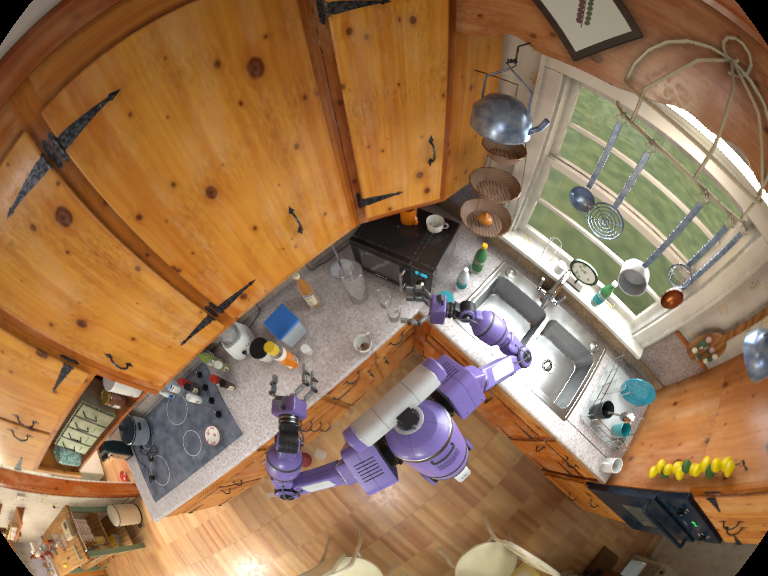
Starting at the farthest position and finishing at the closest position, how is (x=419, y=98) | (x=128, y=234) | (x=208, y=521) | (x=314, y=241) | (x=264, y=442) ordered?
(x=208, y=521)
(x=264, y=442)
(x=314, y=241)
(x=419, y=98)
(x=128, y=234)

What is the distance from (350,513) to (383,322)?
156.8cm

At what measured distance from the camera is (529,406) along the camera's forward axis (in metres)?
1.071

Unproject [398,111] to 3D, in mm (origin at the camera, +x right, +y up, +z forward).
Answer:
(44, 537, 714)

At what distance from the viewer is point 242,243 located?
0.743 m

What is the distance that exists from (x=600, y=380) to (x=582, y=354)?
0.623 feet

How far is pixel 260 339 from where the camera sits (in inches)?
48.91

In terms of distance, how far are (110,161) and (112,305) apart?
1.309 feet

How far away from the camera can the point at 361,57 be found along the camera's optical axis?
53.7cm

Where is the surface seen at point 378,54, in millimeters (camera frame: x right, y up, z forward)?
(-15, 618, 540)

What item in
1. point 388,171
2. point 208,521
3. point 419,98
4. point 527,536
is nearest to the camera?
point 419,98

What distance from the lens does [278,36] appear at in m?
0.397

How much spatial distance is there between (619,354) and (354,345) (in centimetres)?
146.9

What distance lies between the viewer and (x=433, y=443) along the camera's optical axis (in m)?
0.692

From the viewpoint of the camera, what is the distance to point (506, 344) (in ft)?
3.326

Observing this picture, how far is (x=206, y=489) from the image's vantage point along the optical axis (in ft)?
3.321

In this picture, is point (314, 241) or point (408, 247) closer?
point (314, 241)

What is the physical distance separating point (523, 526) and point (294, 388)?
6.734 ft

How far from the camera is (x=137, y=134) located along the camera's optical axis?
0.334 metres

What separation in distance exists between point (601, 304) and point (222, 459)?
6.858 feet

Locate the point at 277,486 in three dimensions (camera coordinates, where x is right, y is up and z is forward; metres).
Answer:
(-0.382, -0.712, 0.750)

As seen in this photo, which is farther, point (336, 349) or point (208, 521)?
point (208, 521)

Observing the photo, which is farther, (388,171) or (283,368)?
(283,368)
